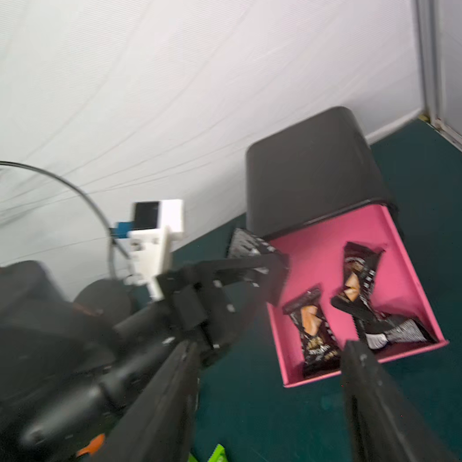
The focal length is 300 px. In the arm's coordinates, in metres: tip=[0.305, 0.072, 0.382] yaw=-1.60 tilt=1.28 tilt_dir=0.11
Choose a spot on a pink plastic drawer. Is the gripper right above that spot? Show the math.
Pink plastic drawer: at (311, 246)
Going straight down, the gripper lands: below the picture
Gap right in the picture ≈ -0.036 m
Gap up in the picture ≈ 0.211 m
Picture right, in the arm's axes = (cos(yaw), sin(yaw)) = (cos(-1.60), sin(-1.60)) = (-0.029, -1.000)
Picture up, in the arm's axes = (-sin(yaw), cos(yaw)) = (1.000, -0.029)
Move = gap right × picture right + gap up × picture up = -0.036 × (-0.029, -1.000) + 0.211 × (1.000, -0.029) = (0.212, 0.030) m
Goal = tip + move = (0.305, 0.072) + (0.212, 0.030) = (0.517, 0.102) m
Length of the move = √(0.212² + 0.030²) = 0.214 m
Lined up (within 0.02 m)? 0.214 ≥ 0.02, so no
